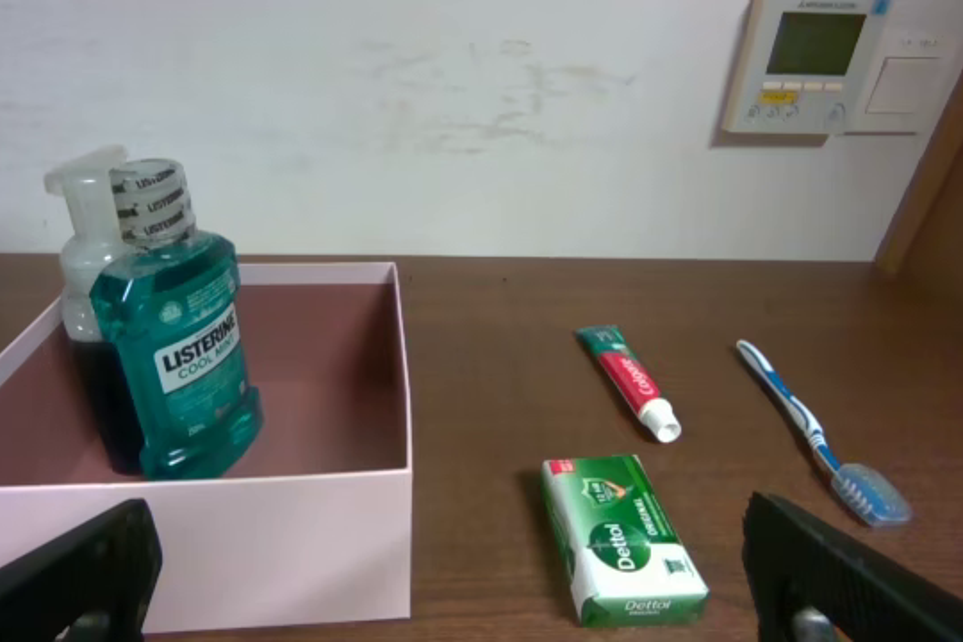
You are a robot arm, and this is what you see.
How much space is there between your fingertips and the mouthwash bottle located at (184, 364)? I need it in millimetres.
Around 226 millimetres, I'd say.

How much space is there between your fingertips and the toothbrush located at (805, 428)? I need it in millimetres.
Around 376 millimetres, I'd say.

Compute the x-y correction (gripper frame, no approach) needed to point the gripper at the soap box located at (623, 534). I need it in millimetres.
The sideways and vertical offset from the gripper's axis to the soap box located at (623, 534) is 88 millimetres right and 135 millimetres down.

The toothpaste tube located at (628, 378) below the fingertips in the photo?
No.

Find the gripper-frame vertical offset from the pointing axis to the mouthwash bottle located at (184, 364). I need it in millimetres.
Go 67 millimetres down.

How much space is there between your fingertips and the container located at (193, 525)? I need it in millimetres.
Around 156 millimetres, I'd say.

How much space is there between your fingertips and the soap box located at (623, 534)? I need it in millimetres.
Around 210 millimetres, I'd say.

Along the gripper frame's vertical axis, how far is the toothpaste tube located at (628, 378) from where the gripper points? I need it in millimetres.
Go 136 millimetres down.

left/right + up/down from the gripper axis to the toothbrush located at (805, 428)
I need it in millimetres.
Move 242 millimetres right and 152 millimetres down.

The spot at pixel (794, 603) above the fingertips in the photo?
No.

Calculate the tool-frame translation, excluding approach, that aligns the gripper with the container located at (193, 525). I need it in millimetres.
The gripper should go 91 millimetres left and 88 millimetres down.

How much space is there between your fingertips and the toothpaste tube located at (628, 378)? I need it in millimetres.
Around 339 millimetres, I'd say.

